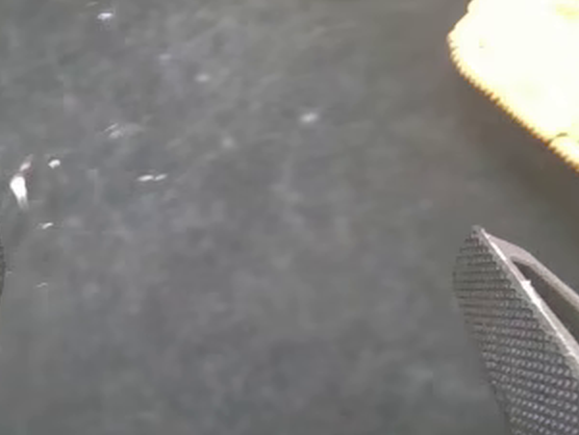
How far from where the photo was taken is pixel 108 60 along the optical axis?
297 mm

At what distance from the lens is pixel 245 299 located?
239mm

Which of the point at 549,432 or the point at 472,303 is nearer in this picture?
the point at 549,432

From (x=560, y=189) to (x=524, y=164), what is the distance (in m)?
0.02

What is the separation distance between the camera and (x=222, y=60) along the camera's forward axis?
0.30 meters

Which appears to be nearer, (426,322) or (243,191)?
(426,322)

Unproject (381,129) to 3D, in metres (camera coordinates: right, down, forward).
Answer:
(0.038, -0.037, 0.282)

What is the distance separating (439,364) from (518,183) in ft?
0.28

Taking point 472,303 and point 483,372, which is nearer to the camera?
point 472,303

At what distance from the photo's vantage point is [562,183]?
269 mm

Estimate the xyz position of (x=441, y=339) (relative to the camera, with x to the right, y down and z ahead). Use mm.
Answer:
(54, 45, 235)

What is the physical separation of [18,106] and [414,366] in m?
0.21

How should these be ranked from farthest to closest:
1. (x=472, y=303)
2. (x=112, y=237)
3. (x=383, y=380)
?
(x=112, y=237), (x=383, y=380), (x=472, y=303)

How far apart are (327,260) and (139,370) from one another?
84 millimetres

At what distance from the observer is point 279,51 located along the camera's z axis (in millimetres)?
304

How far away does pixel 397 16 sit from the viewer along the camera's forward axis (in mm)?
317

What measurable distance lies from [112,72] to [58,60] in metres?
0.03

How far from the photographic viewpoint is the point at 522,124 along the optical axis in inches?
11.15

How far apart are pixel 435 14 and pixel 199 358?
0.20m

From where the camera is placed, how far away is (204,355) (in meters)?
0.23

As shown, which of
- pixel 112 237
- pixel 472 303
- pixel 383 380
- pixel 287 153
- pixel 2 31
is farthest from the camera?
pixel 2 31

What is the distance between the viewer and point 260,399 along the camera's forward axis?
0.724 feet

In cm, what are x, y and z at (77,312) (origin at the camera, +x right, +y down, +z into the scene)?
(-8.2, 3.7, 23.3)
